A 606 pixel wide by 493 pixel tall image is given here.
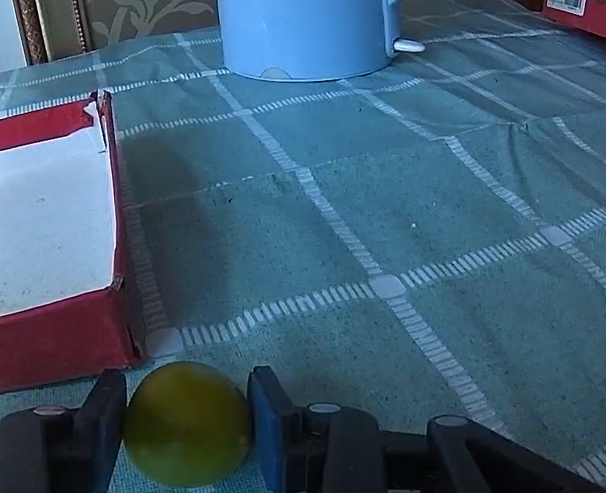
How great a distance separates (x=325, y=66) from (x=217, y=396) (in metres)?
0.364

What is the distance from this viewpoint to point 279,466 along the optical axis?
0.315ft

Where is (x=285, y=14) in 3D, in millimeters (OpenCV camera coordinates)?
(-8, -179, 427)

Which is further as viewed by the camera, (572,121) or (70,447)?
(572,121)

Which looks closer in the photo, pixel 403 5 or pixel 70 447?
pixel 70 447

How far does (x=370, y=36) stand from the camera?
44.7cm

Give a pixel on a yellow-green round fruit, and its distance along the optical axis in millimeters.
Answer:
[188, 424], 121 millimeters

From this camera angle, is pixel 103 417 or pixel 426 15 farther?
pixel 426 15

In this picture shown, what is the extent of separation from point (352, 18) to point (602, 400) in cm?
35.1

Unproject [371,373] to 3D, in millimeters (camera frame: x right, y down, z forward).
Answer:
(23, 41, 189)

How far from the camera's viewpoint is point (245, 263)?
0.241m

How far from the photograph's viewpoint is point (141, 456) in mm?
122

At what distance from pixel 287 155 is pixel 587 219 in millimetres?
170

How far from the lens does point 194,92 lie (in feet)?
1.429

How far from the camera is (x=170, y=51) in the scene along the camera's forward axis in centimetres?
53.6

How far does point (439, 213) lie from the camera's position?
27.4cm

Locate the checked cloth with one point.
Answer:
(503,271)

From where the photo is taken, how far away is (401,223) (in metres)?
0.267

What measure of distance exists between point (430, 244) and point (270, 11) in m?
0.265
